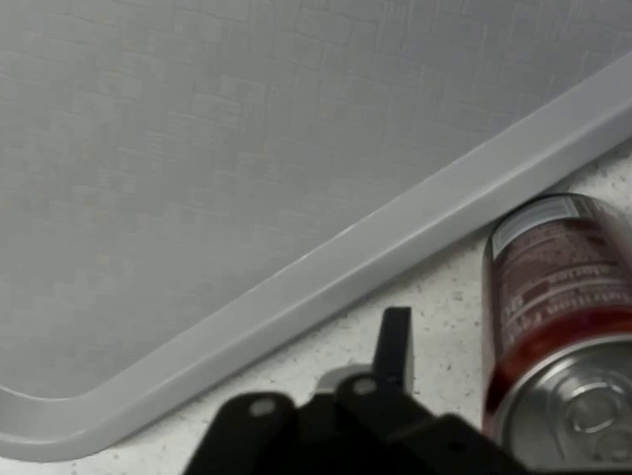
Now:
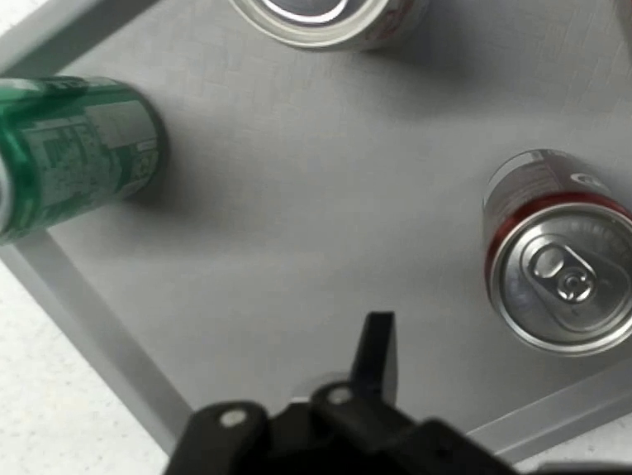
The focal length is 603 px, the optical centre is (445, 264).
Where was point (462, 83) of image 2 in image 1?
out of view
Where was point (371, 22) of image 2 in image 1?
out of view
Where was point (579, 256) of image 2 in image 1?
moved
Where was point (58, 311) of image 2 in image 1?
out of view
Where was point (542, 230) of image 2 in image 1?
moved
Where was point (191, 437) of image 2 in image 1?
on the gripper
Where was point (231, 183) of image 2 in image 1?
out of view
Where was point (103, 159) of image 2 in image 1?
out of view
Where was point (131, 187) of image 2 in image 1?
out of view
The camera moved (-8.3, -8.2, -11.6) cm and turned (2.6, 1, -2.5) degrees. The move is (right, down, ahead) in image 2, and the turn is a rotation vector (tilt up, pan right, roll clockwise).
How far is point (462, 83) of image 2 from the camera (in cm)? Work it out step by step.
In image 1: out of view, so can't triangulate
Depth by eye ≈ 27.7 cm
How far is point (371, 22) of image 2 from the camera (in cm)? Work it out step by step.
In image 1: out of view, so can't triangulate
Depth by eye ≈ 17.5 cm
